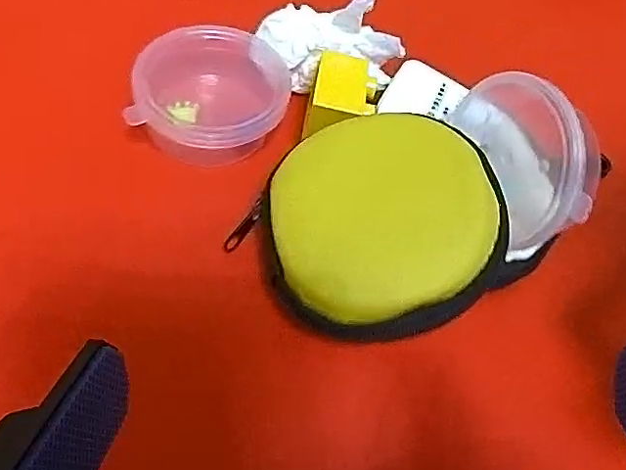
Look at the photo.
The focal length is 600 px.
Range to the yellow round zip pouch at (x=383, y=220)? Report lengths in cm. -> 18.0 cm
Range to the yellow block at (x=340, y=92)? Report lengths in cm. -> 21.7 cm
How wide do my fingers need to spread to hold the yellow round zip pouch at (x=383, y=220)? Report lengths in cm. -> 7.4 cm
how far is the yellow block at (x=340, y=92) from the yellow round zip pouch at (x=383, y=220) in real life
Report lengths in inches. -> 2.3 in
